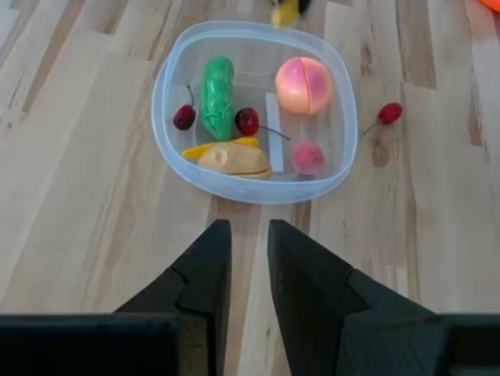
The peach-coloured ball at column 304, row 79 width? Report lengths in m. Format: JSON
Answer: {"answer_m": 0.050}
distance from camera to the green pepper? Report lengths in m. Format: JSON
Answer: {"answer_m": 0.327}
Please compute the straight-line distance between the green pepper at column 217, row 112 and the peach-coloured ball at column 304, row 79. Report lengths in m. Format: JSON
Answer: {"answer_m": 0.084}
